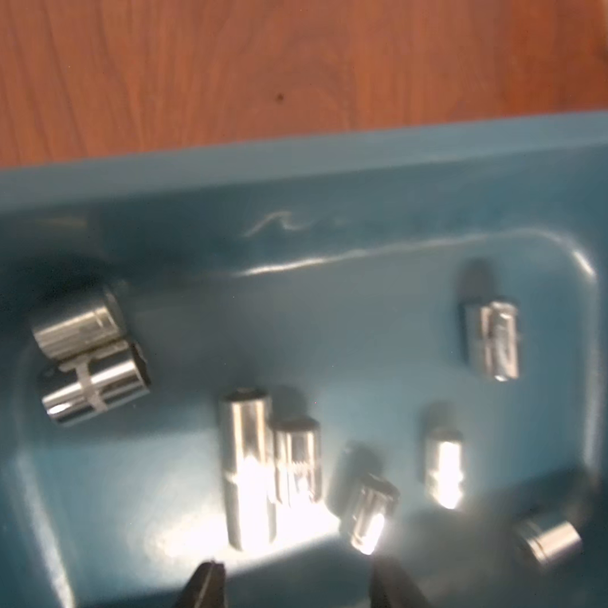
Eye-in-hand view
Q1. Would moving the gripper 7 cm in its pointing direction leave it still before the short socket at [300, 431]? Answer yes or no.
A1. No.

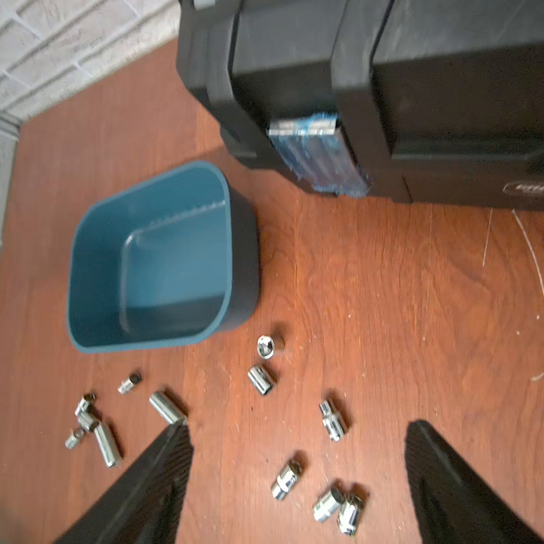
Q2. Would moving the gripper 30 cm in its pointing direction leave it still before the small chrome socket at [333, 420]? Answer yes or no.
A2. No.

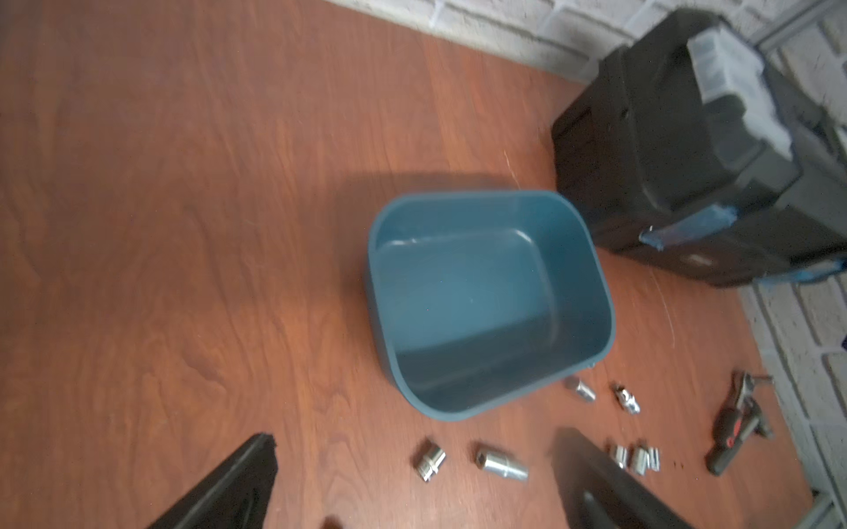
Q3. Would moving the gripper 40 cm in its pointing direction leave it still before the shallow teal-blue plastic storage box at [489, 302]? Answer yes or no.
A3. No.

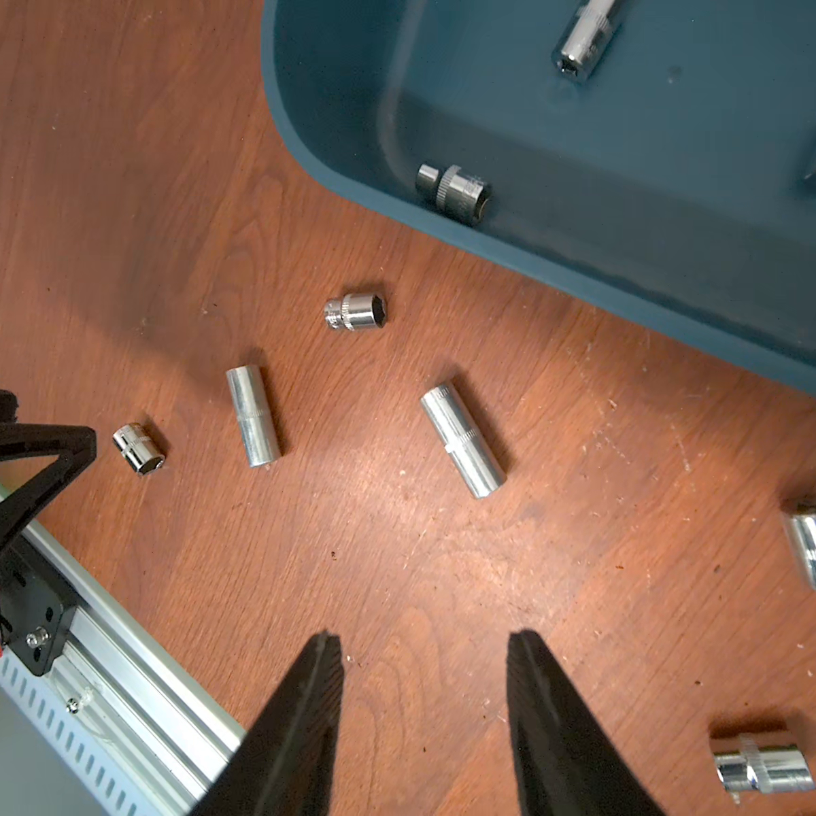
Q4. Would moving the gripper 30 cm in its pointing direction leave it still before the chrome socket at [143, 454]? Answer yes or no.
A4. No.

